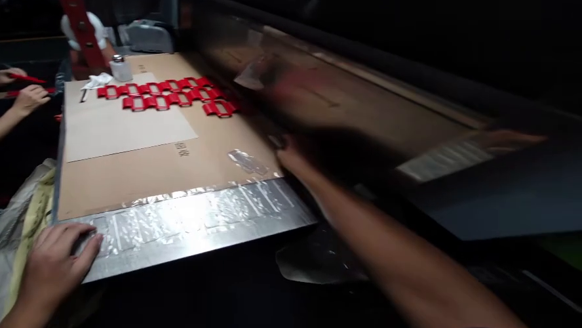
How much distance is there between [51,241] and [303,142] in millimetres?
540

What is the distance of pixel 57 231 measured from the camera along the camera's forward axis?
199 millimetres

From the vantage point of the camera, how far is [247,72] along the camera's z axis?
52.4 centimetres

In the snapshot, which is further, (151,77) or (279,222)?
(151,77)

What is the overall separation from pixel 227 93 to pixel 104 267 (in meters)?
0.652

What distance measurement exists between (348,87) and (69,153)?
23.11 inches

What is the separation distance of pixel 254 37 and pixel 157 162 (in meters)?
0.491

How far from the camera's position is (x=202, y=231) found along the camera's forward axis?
1.150ft

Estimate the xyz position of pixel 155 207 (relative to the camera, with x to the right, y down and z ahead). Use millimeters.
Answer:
(-231, 116, 336)

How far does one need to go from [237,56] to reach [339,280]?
824 mm

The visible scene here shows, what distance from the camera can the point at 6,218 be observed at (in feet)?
0.743

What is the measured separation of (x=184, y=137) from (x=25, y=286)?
436 mm

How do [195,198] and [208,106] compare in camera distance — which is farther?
[208,106]

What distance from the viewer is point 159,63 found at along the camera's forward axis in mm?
676

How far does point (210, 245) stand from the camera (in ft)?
1.140

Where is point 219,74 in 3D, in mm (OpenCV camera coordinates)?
(-227, -437, 716)

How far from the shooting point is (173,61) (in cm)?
71.4

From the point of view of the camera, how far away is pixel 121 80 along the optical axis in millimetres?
526

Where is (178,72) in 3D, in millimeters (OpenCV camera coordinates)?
(-369, -450, 655)

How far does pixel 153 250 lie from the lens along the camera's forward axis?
0.977 ft

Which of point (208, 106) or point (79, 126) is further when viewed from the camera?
point (208, 106)
